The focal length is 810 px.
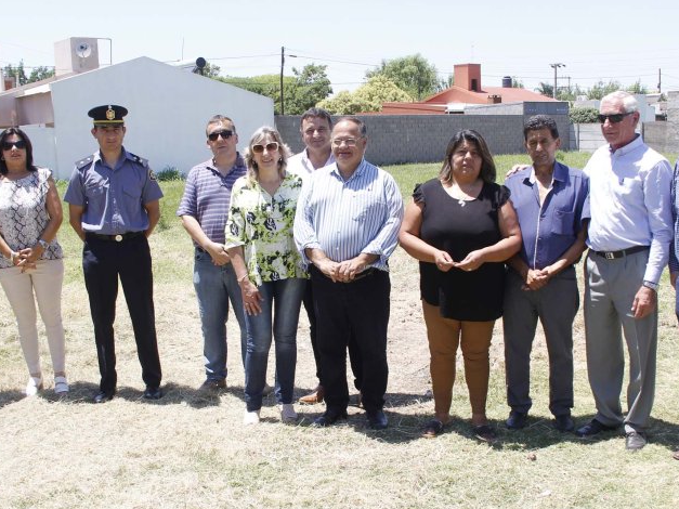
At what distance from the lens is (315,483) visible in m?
4.20

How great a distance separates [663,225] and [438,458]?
1728 mm

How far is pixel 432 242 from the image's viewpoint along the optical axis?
464 cm

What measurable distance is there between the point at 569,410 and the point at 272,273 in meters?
1.99

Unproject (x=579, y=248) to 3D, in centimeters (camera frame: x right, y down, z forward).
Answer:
(138, -3, 463)

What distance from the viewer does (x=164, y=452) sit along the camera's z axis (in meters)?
4.75

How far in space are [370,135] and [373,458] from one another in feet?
84.0

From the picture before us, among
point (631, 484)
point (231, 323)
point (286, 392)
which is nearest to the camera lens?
point (631, 484)

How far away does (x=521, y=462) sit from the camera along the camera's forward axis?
172 inches

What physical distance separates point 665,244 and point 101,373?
388cm

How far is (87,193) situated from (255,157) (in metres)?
1.38

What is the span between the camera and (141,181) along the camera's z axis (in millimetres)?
5710

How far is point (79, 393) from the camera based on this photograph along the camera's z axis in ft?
19.7

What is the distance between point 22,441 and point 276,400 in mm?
1662

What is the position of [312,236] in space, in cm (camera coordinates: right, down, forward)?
(-16, -10, 478)

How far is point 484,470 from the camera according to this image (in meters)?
4.27

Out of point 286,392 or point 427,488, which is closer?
point 427,488

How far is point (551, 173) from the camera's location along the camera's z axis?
4.67m

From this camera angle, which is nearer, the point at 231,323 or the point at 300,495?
the point at 300,495

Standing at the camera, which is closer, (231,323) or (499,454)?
(499,454)

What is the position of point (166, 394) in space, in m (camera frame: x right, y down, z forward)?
(-1.27, 1.03, 5.95)

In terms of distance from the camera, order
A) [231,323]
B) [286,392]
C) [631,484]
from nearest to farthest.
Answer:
1. [631,484]
2. [286,392]
3. [231,323]

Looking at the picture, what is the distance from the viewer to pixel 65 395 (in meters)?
5.95
